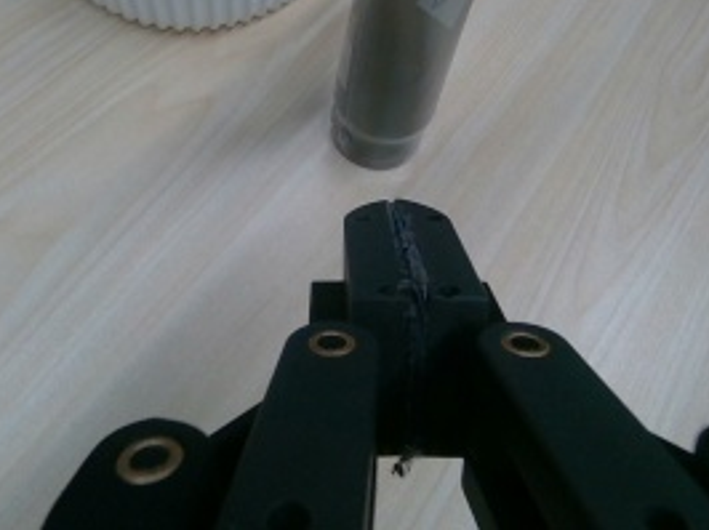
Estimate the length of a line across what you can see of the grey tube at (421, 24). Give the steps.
Real span: about 3.4 cm
Endpoints: (356, 4), (458, 36)
Span in the image = sqrt((458 - 356)^2 + (36 - 4)^2) = 107 px
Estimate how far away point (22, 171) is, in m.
0.214
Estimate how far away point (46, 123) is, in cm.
22.4
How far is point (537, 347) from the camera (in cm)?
7.4
